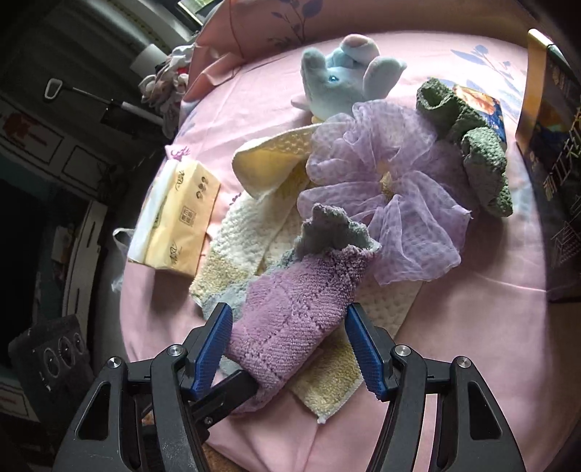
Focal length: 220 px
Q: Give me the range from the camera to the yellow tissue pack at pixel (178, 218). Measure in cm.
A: ~20.1 cm
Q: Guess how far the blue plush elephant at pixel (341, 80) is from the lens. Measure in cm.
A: ~14.4 cm
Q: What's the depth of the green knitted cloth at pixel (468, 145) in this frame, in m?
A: ~0.080 m
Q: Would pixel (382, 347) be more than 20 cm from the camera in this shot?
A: no
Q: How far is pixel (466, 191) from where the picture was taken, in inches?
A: ~3.6 in
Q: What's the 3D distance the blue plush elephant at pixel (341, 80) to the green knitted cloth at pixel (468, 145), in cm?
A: ~11.8 cm
